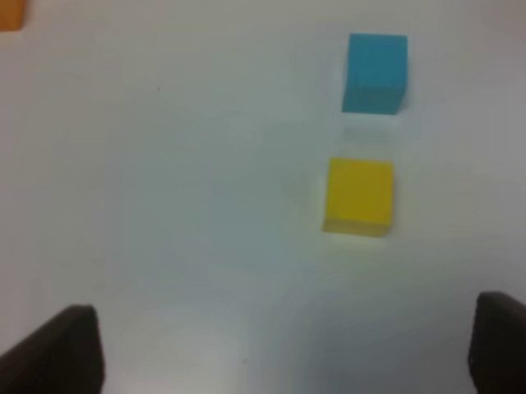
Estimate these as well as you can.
To keep clear of the orange cube seen at [10, 16], which way should the gripper head, right or left, from the camera's view?
Right

Which way, right or left in the camera's view, would the orange cube seen at [10, 16] move if kicked on the side turned toward the yellow cube seen at [358, 207]?
Left

Which half of a mirrored copy of this photo contains the yellow cube seen at [358, 207], right or left?
Left

